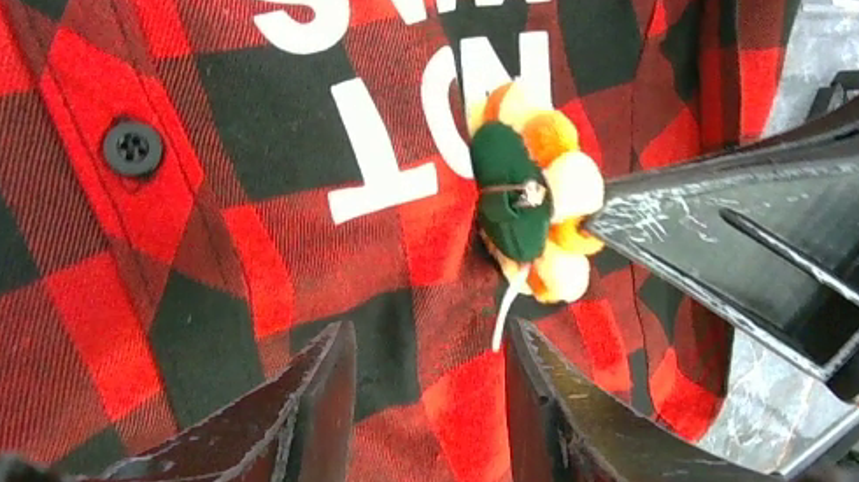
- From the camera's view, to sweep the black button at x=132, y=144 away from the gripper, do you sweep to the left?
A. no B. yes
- B
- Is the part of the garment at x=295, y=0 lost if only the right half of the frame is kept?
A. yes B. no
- A
